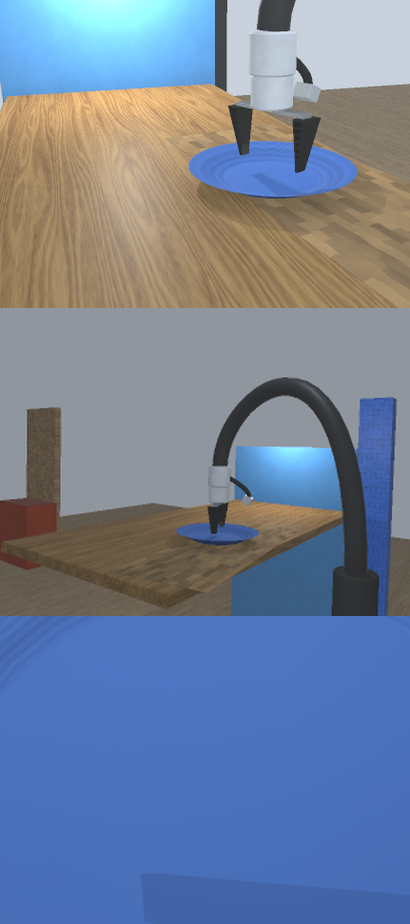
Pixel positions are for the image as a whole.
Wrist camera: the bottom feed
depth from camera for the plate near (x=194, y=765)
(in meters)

0.114 m

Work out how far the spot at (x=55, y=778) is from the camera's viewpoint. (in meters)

0.113 m

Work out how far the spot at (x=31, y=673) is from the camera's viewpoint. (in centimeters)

10.3 cm

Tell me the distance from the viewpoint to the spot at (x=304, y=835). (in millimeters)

124 mm

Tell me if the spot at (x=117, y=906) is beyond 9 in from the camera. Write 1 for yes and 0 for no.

0

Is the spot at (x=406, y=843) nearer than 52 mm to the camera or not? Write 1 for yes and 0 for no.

0

